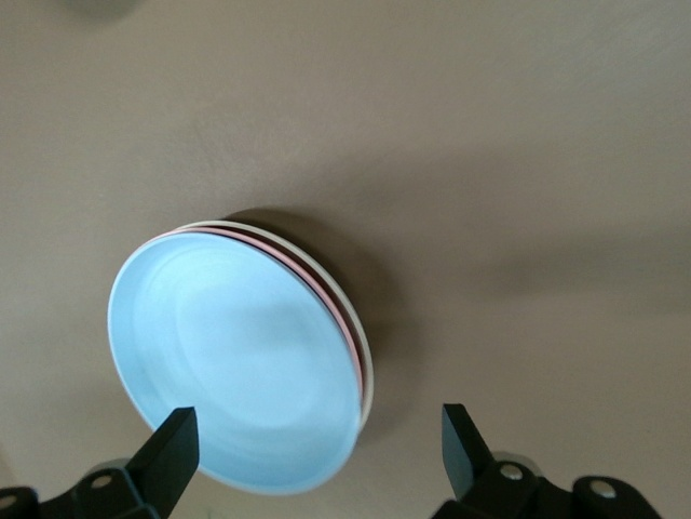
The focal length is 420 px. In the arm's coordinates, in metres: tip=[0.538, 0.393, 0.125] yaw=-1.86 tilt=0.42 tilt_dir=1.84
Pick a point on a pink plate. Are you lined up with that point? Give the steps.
Pink plate: pixel (321, 292)
Spot straight below the gripper: (397, 293)
Gap right in the image ≈ -0.035 m
Gap up in the image ≈ 0.013 m
Image right, in the arm's axes = (cos(yaw), sin(yaw)) = (cos(-1.86), sin(-1.86)) = (-0.285, -0.958)
Image up, in the arm's axes = (-sin(yaw), cos(yaw)) = (0.958, -0.285)
Move = gap right × image right + gap up × image up = -0.035 × (-0.285, -0.958) + 0.013 × (0.958, -0.285) = (0.022, 0.030) m
New position = tip + move = (0.538, 0.393) + (0.022, 0.030) = (0.560, 0.423) m
Length of the move = √(0.022² + 0.030²) = 0.037 m
Lined up (within 0.02 m)? 0.037 ≥ 0.02, so no
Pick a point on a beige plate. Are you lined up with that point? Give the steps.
Beige plate: pixel (363, 351)
Spot straight below the gripper: (397, 293)
Gap right in the image ≈ -0.014 m
Gap up in the image ≈ -0.030 m
Image right, in the arm's axes = (cos(yaw), sin(yaw)) = (cos(-1.86), sin(-1.86)) = (-0.285, -0.958)
Image up, in the arm's axes = (-sin(yaw), cos(yaw)) = (0.958, -0.285)
Move = gap right × image right + gap up × image up = -0.014 × (-0.285, -0.958) + (-0.030) × (0.958, -0.285) = (-0.025, 0.022) m
New position = tip + move = (0.538, 0.393) + (-0.025, 0.022) = (0.513, 0.415) m
Length of the move = √((-0.025)² + 0.022²) = 0.033 m
Lined up (within 0.02 m)? 0.033 ≥ 0.02, so no
